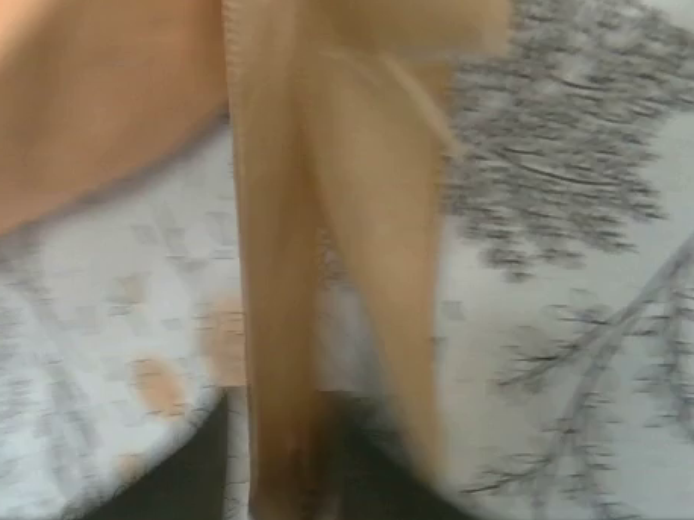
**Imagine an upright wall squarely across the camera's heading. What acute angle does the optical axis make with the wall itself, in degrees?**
about 34 degrees

